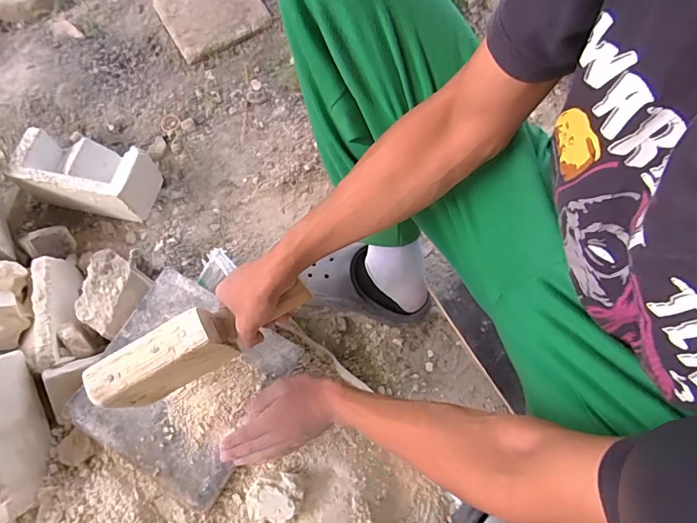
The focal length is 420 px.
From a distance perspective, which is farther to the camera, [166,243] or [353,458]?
[166,243]

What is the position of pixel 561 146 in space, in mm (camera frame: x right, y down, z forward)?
(156, -84, 310)

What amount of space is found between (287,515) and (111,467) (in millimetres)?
259

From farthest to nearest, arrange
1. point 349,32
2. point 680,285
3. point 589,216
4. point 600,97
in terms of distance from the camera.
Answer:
point 349,32
point 589,216
point 600,97
point 680,285

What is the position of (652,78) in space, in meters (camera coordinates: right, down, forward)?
(0.159, -0.096, 0.223)

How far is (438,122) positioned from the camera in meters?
0.369

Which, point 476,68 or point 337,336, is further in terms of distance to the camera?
point 337,336

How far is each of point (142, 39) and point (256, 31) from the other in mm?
258

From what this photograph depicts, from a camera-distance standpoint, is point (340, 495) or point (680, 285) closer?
point (680, 285)

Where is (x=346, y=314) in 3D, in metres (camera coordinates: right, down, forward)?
(-0.004, 0.087, 0.697)

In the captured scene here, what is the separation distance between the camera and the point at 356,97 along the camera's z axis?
426mm

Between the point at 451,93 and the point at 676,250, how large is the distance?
0.216 metres

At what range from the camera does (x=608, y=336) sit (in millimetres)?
328

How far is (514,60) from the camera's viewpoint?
296 millimetres

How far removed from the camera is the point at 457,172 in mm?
389

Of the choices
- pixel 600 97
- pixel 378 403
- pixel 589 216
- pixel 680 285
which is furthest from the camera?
pixel 378 403

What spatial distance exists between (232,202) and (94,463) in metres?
0.456

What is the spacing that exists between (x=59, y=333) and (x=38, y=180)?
25.9 cm

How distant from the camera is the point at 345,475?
570mm

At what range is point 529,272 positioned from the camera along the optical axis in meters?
0.395

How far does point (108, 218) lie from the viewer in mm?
767

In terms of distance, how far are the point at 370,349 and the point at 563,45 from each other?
512mm

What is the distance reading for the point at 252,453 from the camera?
52.2 cm
